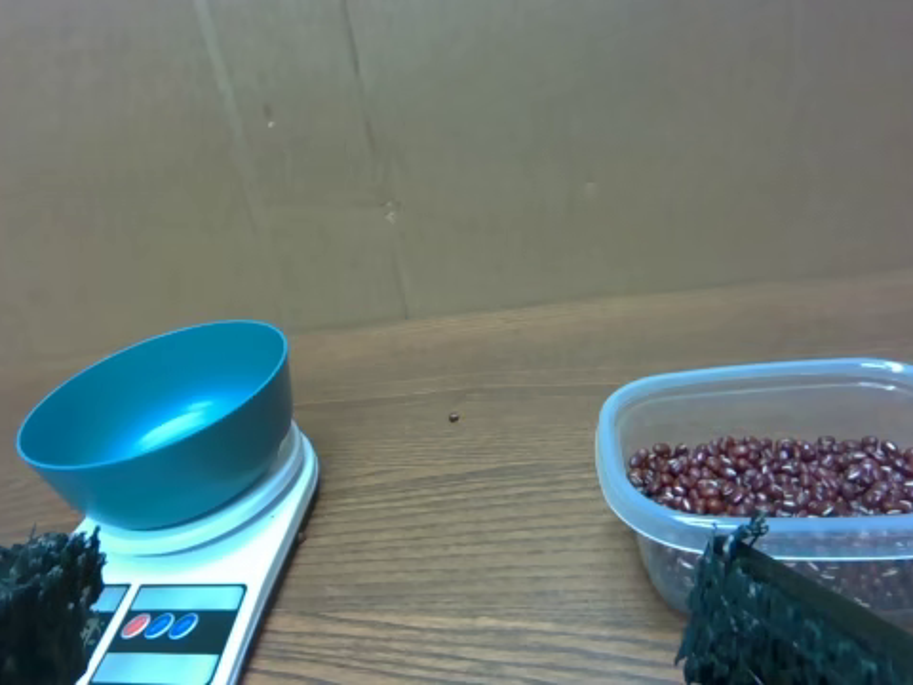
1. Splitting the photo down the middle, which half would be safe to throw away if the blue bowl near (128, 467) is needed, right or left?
Right.
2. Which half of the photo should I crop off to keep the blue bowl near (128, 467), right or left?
Right.
